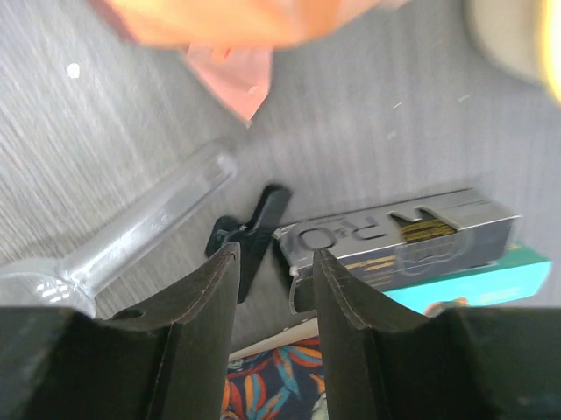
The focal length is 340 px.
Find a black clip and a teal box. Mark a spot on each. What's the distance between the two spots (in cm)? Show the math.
Black clip: pixel (254, 238), depth ≈ 24.5 cm
Teal box: pixel (514, 277), depth ≈ 29.3 cm
Offset across the image ≈ 22.4 cm
Depth offset = 29.3 - 24.5 = 4.8 cm
Distance = √(offset across the image² + depth offset²) = √(22.4² + 4.8²) = 22.9 cm
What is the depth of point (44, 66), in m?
0.175
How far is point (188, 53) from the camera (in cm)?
17.8
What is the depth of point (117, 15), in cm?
12.9
